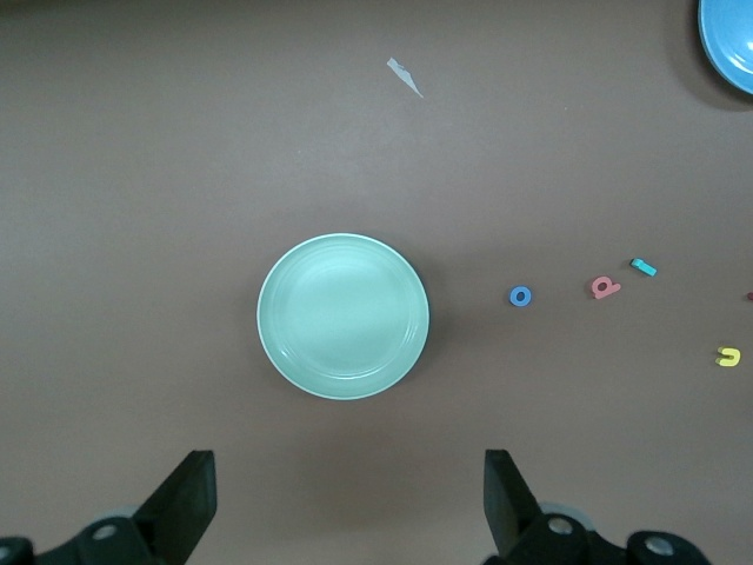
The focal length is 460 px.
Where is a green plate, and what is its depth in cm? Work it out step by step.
Position in the image: (344, 305)
Edge pixels: (283, 256), (402, 375)
Size in pixels = √((402 - 283)² + (375 - 256)²) = 168 px
Real size ≈ 19.6 cm
Distance = focal length × real size / size in pixels = 460 × 19.6 / 168 = 53.7 cm
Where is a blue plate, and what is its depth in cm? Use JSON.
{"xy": [725, 20], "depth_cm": 48.7}
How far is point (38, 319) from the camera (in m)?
0.55
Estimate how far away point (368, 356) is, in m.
0.55
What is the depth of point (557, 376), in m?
0.57
